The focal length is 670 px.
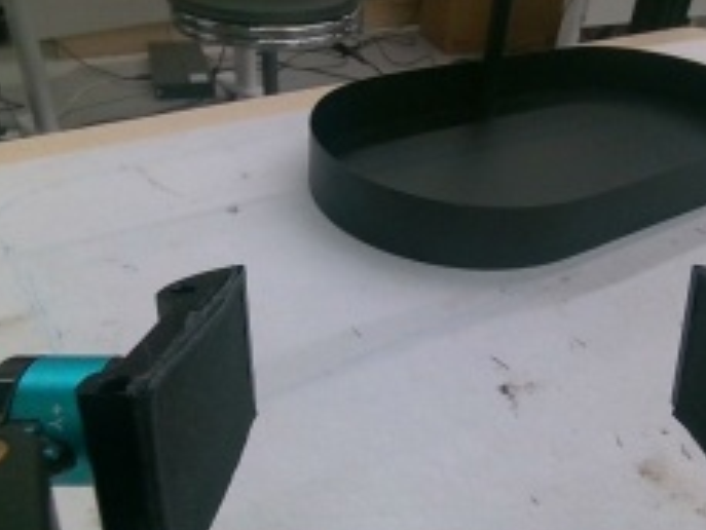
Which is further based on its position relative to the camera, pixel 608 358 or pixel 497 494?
pixel 608 358

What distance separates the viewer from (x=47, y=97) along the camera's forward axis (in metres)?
1.667

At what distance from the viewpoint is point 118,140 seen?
0.369 m

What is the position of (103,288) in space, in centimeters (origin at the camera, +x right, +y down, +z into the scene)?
(-9.4, 0.9, 26.1)

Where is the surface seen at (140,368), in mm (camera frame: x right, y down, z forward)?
(-24, 12, 79)

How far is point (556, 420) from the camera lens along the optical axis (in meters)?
0.208

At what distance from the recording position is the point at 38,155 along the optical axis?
0.351 m

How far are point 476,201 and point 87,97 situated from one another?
79.46 inches

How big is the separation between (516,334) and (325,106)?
16.5cm

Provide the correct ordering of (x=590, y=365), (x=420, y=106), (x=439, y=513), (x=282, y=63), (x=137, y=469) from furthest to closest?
(x=282, y=63)
(x=420, y=106)
(x=590, y=365)
(x=439, y=513)
(x=137, y=469)

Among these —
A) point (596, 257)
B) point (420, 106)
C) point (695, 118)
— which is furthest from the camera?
point (695, 118)

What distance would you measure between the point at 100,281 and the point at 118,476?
7.96 inches

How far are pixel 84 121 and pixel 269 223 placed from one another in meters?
1.819

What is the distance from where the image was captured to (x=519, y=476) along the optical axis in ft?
0.624

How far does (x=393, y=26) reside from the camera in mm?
2921

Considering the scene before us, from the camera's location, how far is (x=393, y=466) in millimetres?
193

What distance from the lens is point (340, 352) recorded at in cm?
23.3

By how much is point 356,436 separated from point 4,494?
0.479 ft

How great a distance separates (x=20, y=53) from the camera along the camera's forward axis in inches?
63.15

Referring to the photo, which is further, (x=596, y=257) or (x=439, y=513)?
(x=596, y=257)

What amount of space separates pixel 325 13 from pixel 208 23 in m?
0.181

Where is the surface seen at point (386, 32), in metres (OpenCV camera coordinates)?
(0.149, -0.972, 2.861)

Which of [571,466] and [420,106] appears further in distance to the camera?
[420,106]
